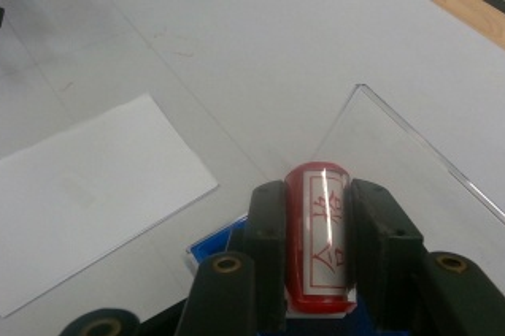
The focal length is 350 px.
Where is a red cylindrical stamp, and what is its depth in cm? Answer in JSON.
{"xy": [316, 181], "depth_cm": 10.3}
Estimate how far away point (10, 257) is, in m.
0.212
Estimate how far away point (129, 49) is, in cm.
31.7
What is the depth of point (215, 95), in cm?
29.6
